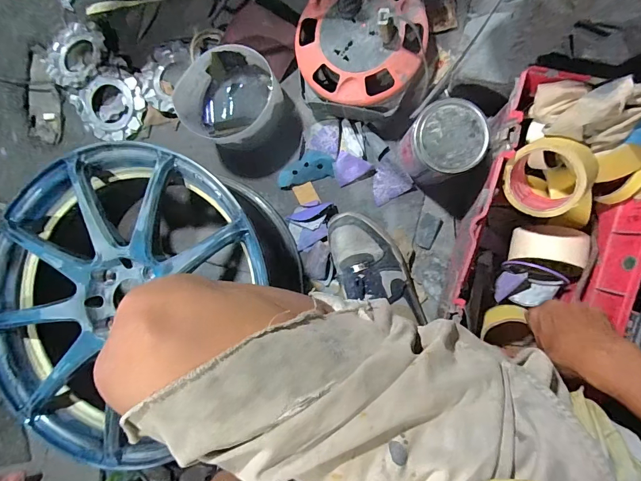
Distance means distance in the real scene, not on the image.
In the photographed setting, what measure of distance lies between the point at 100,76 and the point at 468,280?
75.7cm

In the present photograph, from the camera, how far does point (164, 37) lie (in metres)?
0.713

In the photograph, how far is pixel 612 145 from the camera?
44.3 centimetres

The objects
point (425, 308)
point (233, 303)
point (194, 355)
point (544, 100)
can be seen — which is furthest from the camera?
point (425, 308)

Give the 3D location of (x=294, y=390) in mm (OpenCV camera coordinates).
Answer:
(-17, 99, 246)

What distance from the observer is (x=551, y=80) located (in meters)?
0.468

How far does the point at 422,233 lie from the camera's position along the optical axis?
645 mm

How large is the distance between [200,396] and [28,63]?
891 mm

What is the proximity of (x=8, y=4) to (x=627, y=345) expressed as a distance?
3.852 ft

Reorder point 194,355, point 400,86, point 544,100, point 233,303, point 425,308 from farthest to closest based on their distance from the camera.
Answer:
point 425,308 > point 400,86 > point 544,100 > point 233,303 > point 194,355

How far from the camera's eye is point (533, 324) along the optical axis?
43.9 centimetres

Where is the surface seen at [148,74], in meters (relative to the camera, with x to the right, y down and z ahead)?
(-0.331, -0.320, 0.714)

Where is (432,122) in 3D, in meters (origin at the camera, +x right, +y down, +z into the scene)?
(0.155, -0.163, 0.512)

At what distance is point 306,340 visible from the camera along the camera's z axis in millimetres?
268

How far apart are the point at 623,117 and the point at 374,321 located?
368 millimetres

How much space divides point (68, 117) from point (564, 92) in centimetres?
86.5

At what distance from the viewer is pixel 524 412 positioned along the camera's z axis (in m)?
0.289

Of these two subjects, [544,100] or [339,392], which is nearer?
[339,392]

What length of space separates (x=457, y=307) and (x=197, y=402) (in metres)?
0.361

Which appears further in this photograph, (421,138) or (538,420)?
(421,138)

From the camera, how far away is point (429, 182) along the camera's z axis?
0.624m

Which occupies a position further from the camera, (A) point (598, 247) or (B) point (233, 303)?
(A) point (598, 247)

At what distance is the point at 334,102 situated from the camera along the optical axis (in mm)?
588
